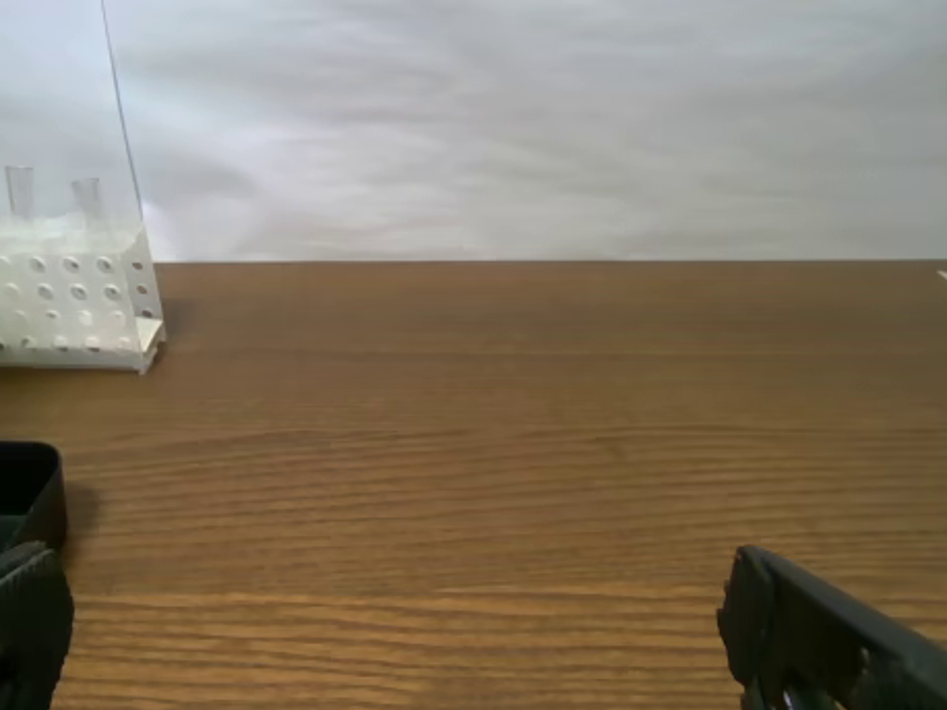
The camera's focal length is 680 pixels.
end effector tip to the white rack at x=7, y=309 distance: 449 millimeters
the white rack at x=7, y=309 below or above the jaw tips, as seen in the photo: above
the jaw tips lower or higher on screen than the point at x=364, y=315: lower
